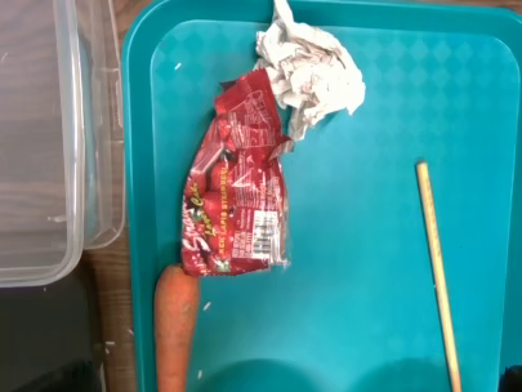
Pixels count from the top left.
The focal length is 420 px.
### Right or left: which direction should I push the chopstick near <423, 174> to close its gap with the photo's centre line?
A: left
B: right
A: left

### A tray lid slides in from the camera's right side. Which is hidden last: the snack wrapper near <235, 201> or the chopstick near <423, 174>?
A: the chopstick
B: the snack wrapper
B: the snack wrapper

